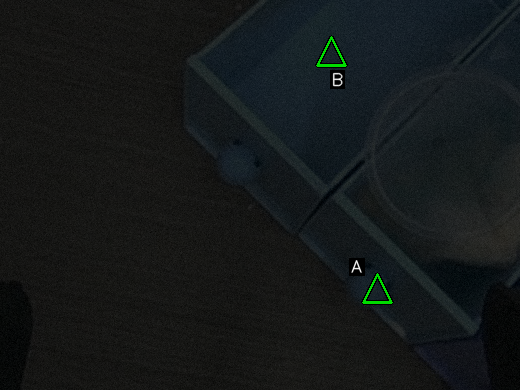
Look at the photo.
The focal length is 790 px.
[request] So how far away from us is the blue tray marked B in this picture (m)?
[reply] The blue tray marked B lies at roughly 0.388 metres from the camera.
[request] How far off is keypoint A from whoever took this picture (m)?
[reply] Keypoint A lies at roughly 0.322 metres from the camera.
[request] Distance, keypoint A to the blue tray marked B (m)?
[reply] From keypoint A to the blue tray marked B it is 0.128 metres.
